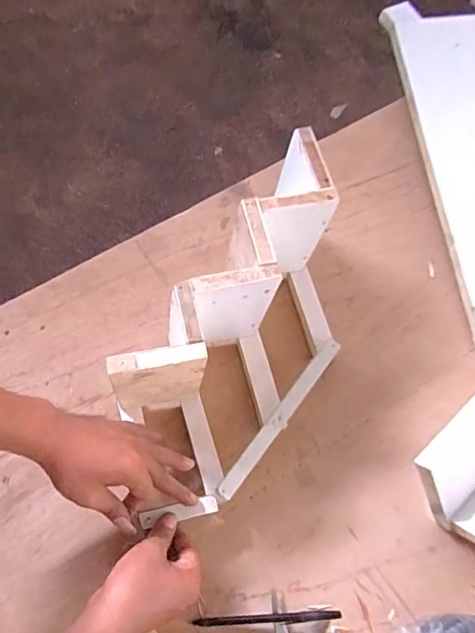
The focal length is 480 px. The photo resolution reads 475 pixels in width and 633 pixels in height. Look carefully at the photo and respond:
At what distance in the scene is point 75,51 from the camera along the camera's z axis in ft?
5.065

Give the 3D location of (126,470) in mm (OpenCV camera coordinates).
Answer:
(-109, 147, 437)

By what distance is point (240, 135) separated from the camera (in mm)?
1593

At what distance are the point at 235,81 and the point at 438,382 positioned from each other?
132.4cm

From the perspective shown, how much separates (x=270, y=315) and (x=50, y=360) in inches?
11.81

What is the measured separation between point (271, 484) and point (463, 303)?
346 mm

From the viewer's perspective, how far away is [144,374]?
0.447 metres

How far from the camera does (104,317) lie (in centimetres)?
59.8

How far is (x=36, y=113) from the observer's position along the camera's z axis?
1526 mm

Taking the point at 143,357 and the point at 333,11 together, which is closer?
the point at 143,357

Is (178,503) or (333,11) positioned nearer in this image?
(178,503)

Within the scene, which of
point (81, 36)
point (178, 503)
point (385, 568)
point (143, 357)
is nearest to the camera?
point (143, 357)

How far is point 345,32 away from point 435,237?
142.6 cm

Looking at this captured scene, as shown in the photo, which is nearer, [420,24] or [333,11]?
[420,24]

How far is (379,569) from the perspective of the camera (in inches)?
22.11

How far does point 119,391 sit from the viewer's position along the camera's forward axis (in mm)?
481

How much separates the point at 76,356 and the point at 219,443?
20.9 cm

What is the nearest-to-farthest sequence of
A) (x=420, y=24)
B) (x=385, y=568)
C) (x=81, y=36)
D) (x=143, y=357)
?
(x=143, y=357) → (x=385, y=568) → (x=420, y=24) → (x=81, y=36)

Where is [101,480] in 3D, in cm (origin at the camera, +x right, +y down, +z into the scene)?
(-13.3, 15.6, 43.0)

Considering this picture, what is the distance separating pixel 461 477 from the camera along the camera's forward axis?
57.2 cm

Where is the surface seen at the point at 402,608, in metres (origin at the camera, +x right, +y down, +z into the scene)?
(0.166, 0.315, 0.549)

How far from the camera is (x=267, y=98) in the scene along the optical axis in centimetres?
161.2

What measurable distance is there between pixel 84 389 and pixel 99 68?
1368 millimetres
